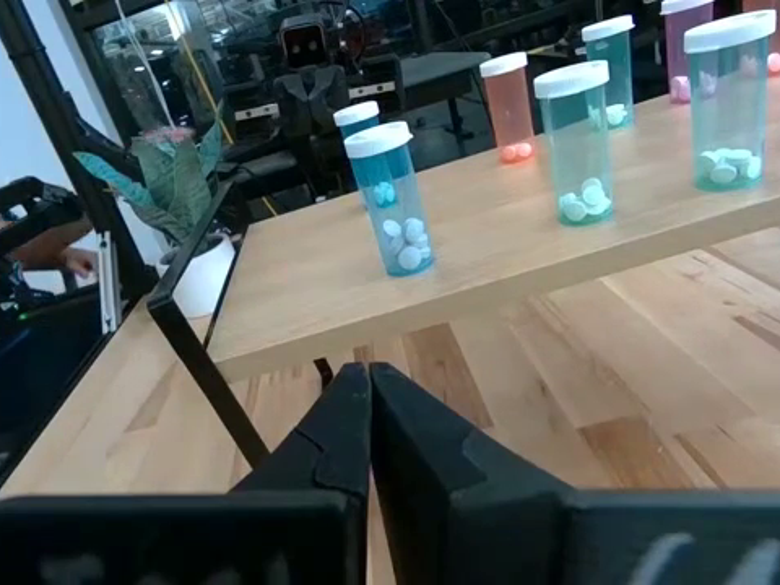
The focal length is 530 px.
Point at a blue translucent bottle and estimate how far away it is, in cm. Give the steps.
Pixel: (376, 147)
Endpoints: (368, 208), (418, 192)
Span in pixels = sqrt((418 - 368)**2 + (208 - 192)**2) = 52 px
Real span ~ 2.2 cm
Depth = focal length * real span / span in pixels = 530 * 2.2 / 52 = 22.4 cm
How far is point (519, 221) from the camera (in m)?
0.25
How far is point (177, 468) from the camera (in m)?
0.40
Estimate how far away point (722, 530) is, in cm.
3.5
